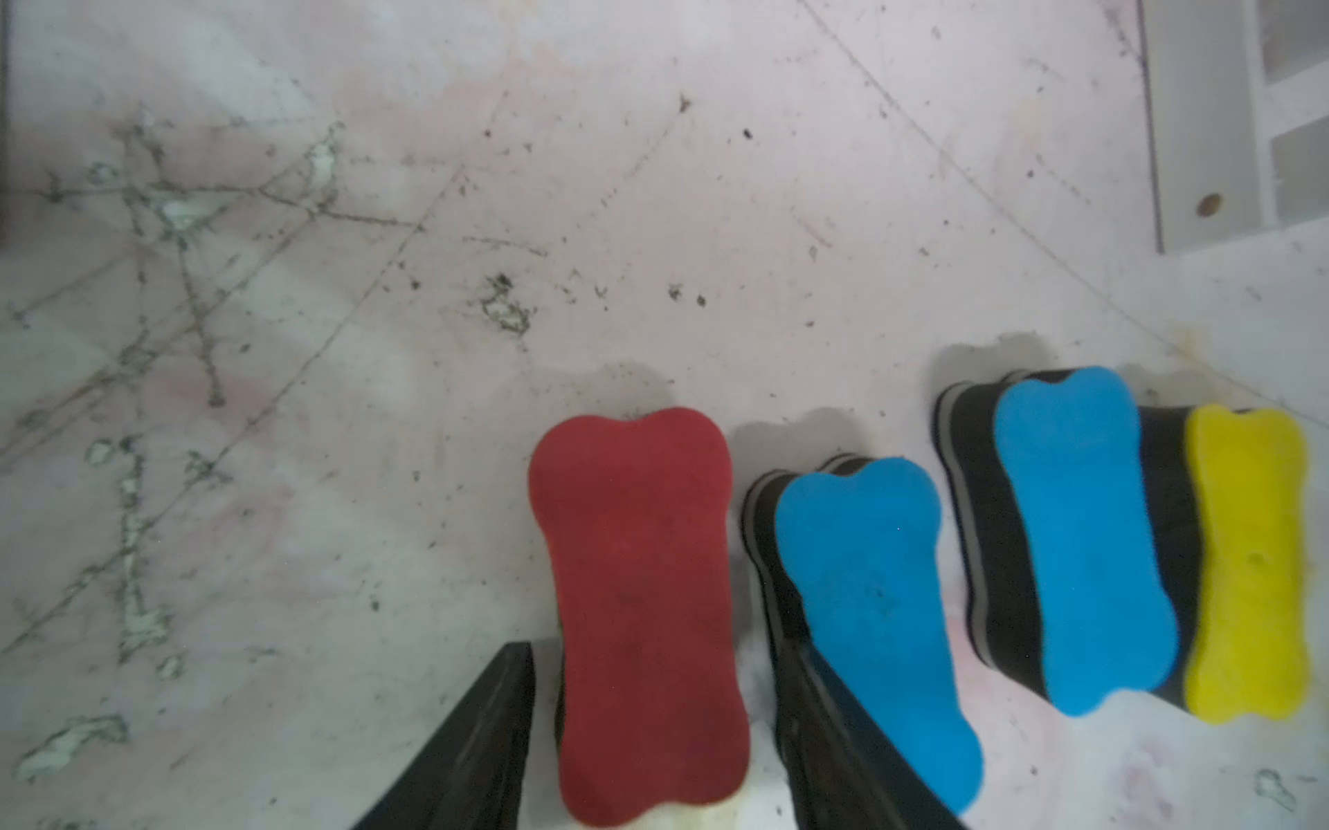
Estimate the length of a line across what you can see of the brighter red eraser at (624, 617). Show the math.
Actual size ≈ 3.2 cm
Edges: (562, 624), (730, 607)
Apparent size = √((730 - 562)² + (624 - 607)²) = 169 px
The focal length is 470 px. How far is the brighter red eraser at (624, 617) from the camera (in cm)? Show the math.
Depth = focal length × actual size / apparent size = 470 × 3.2 / 169 = 8.9 cm
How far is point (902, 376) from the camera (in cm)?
12.0
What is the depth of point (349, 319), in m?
0.098
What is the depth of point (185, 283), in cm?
9.3
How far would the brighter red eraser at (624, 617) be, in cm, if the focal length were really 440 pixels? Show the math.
Depth = focal length × actual size / apparent size = 440 × 3.2 / 169 = 8.3 cm
